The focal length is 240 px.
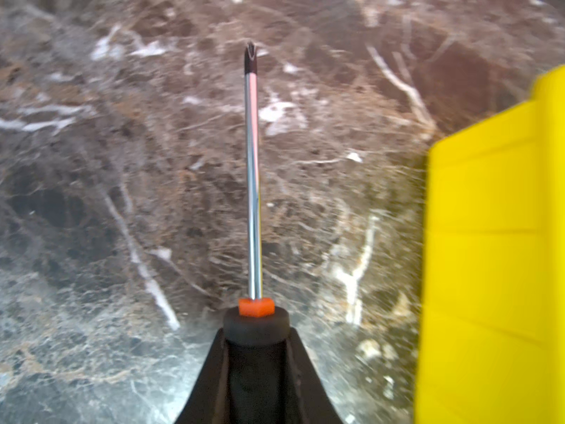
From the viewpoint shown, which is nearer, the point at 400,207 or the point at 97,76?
the point at 97,76

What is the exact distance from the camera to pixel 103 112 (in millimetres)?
136

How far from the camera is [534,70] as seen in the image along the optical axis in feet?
0.745

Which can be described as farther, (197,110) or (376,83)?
(376,83)

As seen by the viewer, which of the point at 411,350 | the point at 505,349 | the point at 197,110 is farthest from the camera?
the point at 411,350

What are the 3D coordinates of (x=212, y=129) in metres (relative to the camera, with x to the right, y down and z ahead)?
(-0.047, -0.051, 0.152)

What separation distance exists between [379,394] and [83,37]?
0.287 meters

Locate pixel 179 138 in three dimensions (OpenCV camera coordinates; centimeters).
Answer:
(-6.7, -4.5, 14.7)

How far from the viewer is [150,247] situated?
0.447 feet

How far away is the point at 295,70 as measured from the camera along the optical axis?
0.172 metres

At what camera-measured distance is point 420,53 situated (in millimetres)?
200

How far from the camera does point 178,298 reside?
0.138 m

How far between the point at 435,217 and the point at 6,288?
26.3cm

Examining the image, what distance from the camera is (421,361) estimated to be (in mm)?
169

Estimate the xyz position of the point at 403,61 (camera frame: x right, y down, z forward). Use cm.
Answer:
(9.4, -11.1, 19.5)

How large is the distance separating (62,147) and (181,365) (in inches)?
5.52

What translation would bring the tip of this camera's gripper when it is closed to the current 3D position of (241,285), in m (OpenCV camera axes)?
(-0.016, -0.006, 0.053)

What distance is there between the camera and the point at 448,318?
154 millimetres

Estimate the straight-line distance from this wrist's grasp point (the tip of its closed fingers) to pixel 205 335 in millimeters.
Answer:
61

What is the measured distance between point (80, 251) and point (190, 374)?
3.63 inches

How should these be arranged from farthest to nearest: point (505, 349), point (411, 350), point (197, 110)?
1. point (411, 350)
2. point (197, 110)
3. point (505, 349)

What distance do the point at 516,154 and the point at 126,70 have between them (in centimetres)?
22.5

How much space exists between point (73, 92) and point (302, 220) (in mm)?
162

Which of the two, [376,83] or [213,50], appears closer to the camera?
[213,50]

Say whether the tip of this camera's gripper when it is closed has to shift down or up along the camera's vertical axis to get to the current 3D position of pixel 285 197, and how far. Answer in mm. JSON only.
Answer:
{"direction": "up", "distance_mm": 58}

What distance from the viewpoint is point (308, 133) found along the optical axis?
0.555 feet

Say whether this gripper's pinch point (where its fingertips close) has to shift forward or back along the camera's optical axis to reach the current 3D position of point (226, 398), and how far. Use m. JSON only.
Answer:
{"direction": "back", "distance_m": 0.022}
